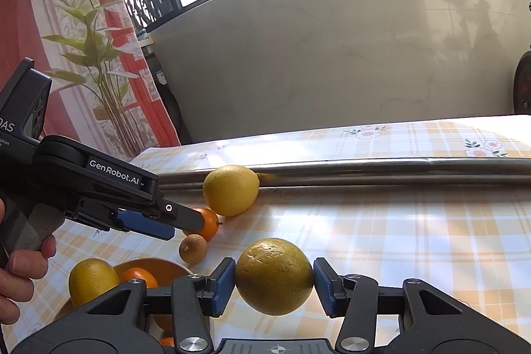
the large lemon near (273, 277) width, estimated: 40mm
